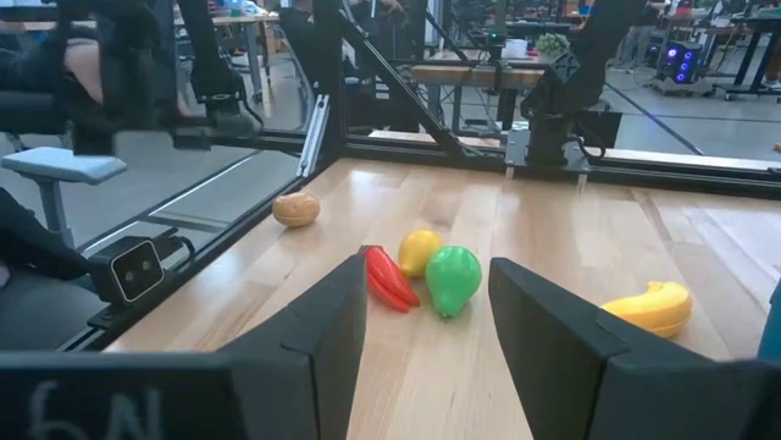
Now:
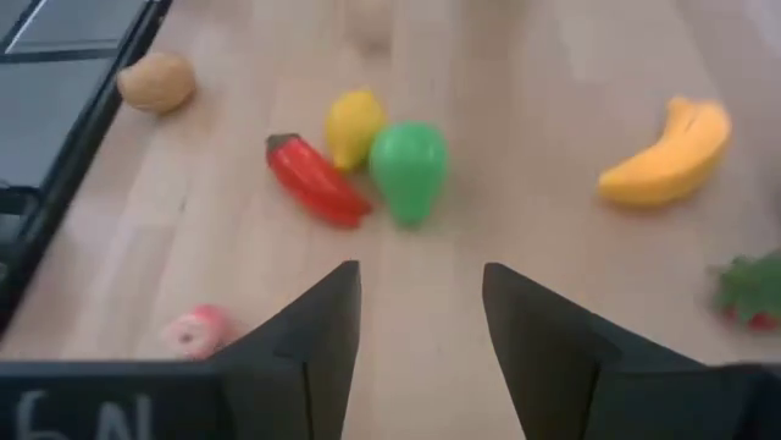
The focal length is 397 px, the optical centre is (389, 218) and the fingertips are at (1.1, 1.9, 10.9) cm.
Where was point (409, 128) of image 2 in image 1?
[457, 250]
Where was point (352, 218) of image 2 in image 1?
[404, 305]
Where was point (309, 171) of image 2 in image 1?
[383, 267]
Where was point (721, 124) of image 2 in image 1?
[683, 290]
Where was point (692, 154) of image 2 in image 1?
[661, 303]
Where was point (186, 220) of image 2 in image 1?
[285, 284]
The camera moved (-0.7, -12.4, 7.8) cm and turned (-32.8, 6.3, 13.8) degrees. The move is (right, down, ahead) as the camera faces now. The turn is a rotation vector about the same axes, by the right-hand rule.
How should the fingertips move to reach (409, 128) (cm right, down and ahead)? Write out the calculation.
In image 1: (457, 250)
Lens distortion: small
With the camera's turn undone = (457, 250) rotated by (32.8, -6.3, -13.8) degrees = (394, -6)
Disparity in y = -6 - 128 = -134 px
Pixels from centre = -6 - 218 = -224 px
Depth = (focal length * move down - pixels from centre * move ahead) / disparity = (397 * (-12.4) - (-224) * 7.8) / (-134) = (-4922.8 - (-1747.2)) / (-134) = -3175.6 / (-134) = 23.7 cm
Right of the camera = (x - centre x) * depth / focal length = (409 - 389) * 23.7 / 397 = 1.2 cm
Down from the camera = (y - centre y) * depth / focal length = (128 - 218) * 23.7 / 397 = -5.4 cm
From the fingertips = (right, down, depth) - fingertips = (1.2, -5.4, 23.7) - (1.1, 1.9, 10.9) = (0.1, -7.3, 12.8) cm
Between the fingers? no
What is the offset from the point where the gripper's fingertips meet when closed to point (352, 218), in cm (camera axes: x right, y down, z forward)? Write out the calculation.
In image 1: (404, 305)
Lens distortion: small
With the camera's turn undone = (404, 305) rotated by (32.8, -6.3, -13.8) degrees = (352, 71)
Disparity in y = 71 - 218 = -147 px
Pixels from centre = 71 - 218 = -147 px
Depth = (focal length * move down - pixels from centre * move ahead) / disparity = (397 * (-12.4) - (-147) * 7.8) / (-147) = (-4922.8 - (-1146.6)) / (-147) = -3776.2 / (-147) = 25.7 cm
Right of the camera = (x - centre x) * depth / focal length = (352 - 389) * 25.7 / 397 = -2.4 cm
Down from the camera = (y - centre y) * depth / focal length = (218 - 218) * 25.7 / 397 = 0.0 cm
From the fingertips = (right, down, depth) - fingertips = (-2.4, 0.0, 25.7) - (1.1, 1.9, 10.9) = (-3.5, -1.9, 14.8) cm
Between the fingers? no
